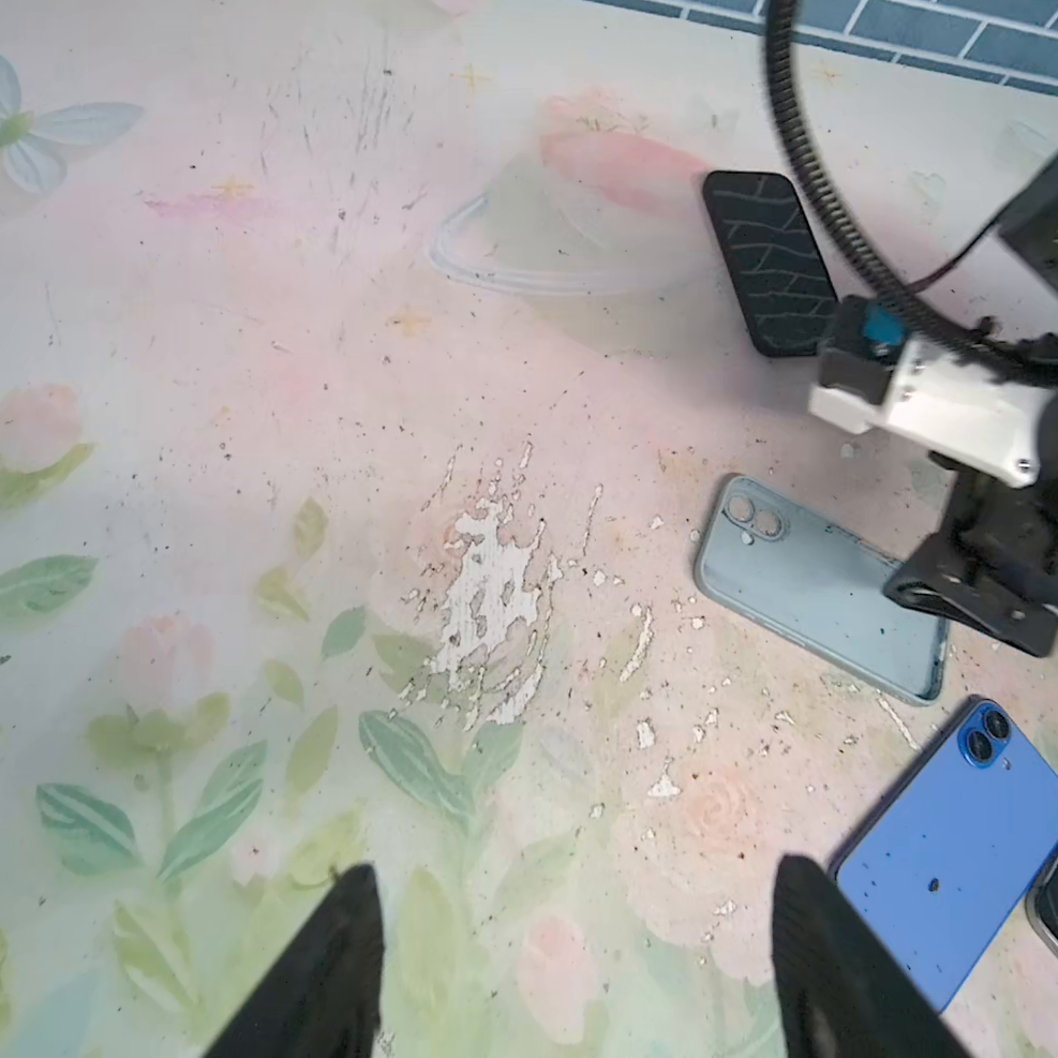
Looking at this photo, is the pale teal phone case near column 785, row 564 or the black phone near column 785, row 292 farther from where the picture was taken?
Answer: black phone
Along whichever side is longest, how long is the pale teal phone case near column 785, row 564, in m? A rough figure will do. Digits only.
Answer: 0.15
